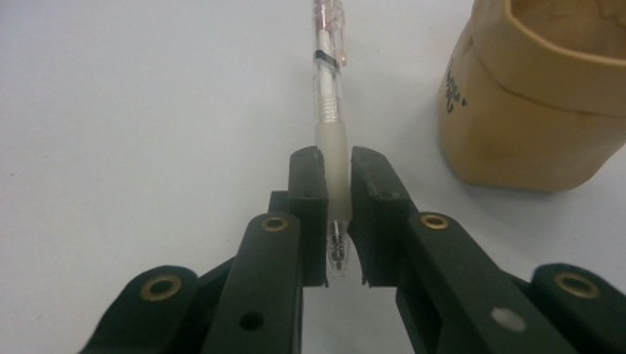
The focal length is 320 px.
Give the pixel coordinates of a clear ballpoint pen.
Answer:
[329,111]

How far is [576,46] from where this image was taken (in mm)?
142

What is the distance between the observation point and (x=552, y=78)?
91mm

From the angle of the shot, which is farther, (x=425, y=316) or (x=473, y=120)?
(x=473, y=120)

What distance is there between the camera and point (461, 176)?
0.147 m

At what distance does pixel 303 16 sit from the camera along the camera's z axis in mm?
225

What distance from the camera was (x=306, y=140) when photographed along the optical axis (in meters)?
0.171

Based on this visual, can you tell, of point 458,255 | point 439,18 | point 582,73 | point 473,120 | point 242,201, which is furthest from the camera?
point 439,18

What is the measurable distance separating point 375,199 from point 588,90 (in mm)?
69

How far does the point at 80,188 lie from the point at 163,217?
5.2 centimetres

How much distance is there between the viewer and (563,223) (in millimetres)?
139

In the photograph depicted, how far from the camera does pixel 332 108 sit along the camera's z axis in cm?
12.8

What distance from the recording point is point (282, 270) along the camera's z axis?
61mm

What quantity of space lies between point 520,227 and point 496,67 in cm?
7.5

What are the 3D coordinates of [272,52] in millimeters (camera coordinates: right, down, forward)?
(-26, -81, 209)

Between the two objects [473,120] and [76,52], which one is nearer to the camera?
[473,120]

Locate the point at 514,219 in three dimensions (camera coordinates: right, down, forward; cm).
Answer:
(9.0, 1.9, 14.2)

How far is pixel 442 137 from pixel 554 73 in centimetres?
6.6
